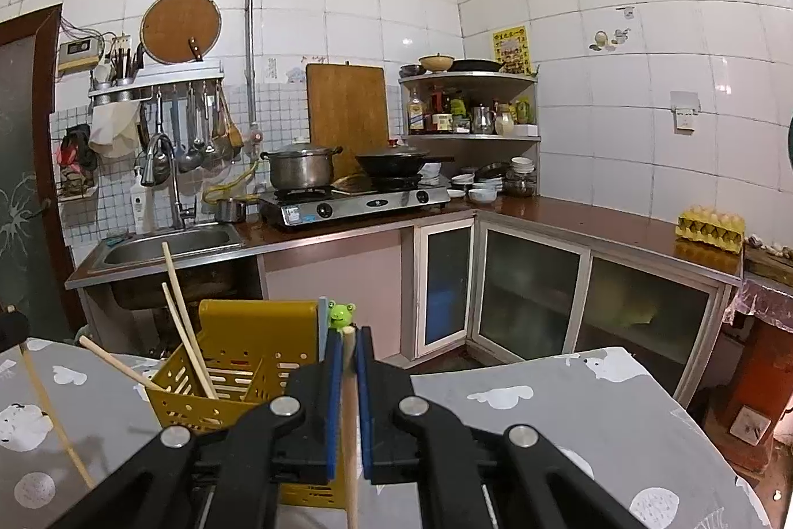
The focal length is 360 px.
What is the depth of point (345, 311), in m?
0.273
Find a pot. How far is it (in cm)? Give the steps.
Location: (302, 163)
Endpoints: (301, 142), (301, 188)
Size in the image = 188 - 142 = 46 px
Real size: about 17.2 cm
Depth = focal length * real size / size in the image = 360 * 17.2 / 46 = 134.6 cm
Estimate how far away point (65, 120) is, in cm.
110.9
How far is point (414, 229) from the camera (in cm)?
131.4
